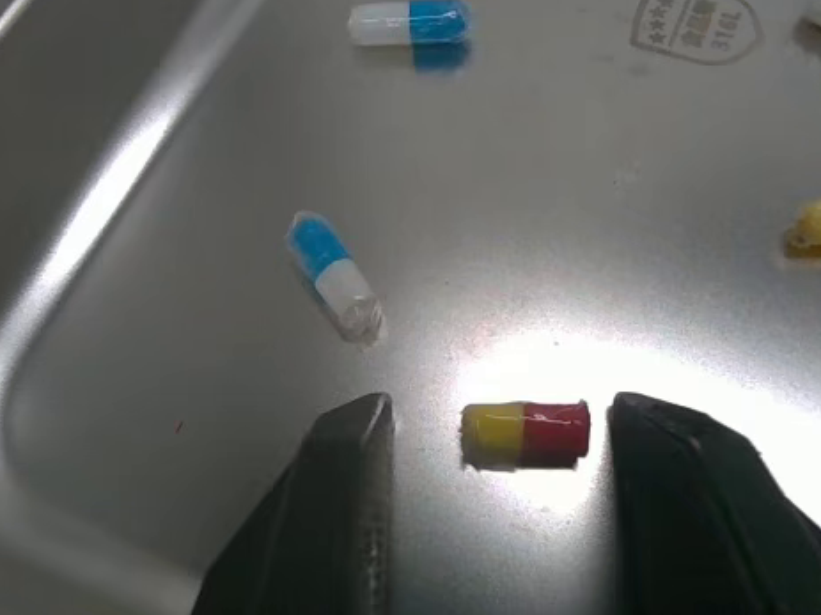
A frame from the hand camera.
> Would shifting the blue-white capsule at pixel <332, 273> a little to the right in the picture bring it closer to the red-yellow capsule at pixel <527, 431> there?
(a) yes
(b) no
a
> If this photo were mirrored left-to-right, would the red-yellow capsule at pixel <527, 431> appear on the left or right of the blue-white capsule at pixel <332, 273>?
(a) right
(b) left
b
